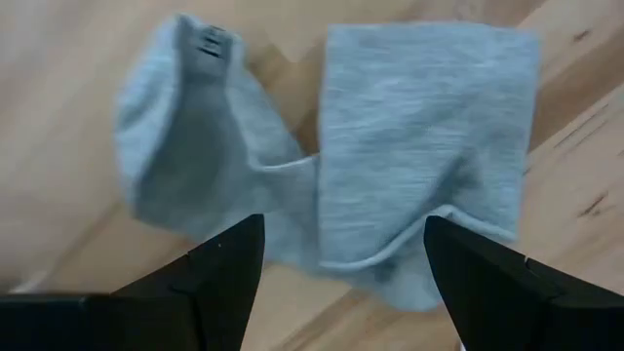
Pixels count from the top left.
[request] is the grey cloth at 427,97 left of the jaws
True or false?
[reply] False
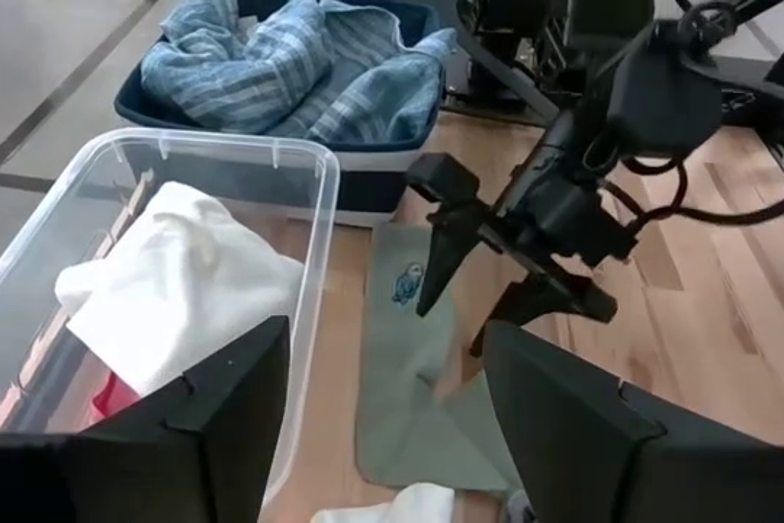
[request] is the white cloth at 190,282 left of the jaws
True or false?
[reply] True
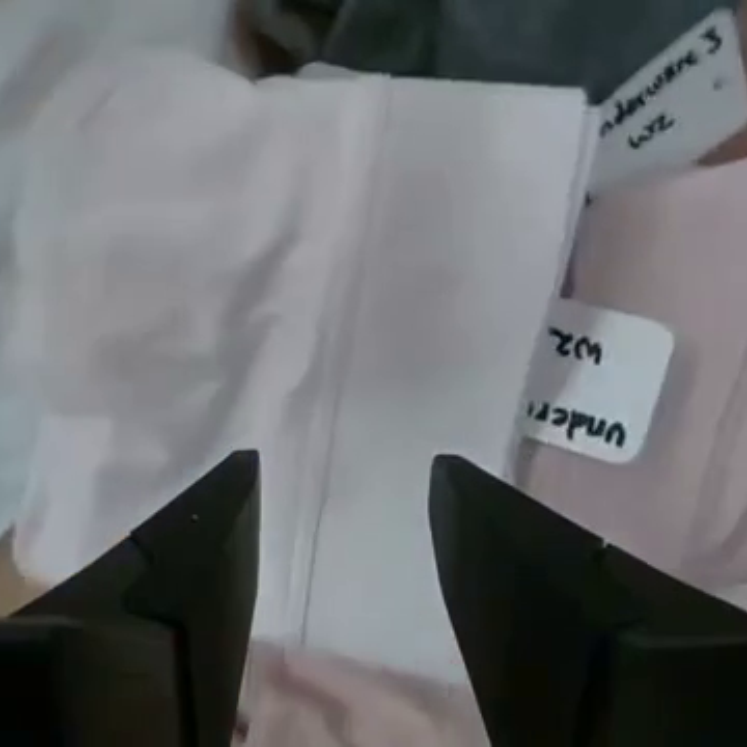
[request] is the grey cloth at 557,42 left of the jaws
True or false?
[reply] False
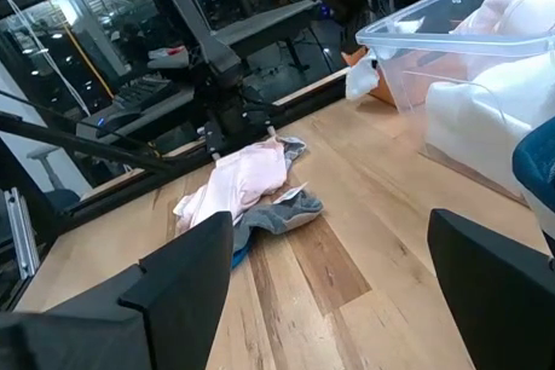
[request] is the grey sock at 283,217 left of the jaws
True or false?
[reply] True
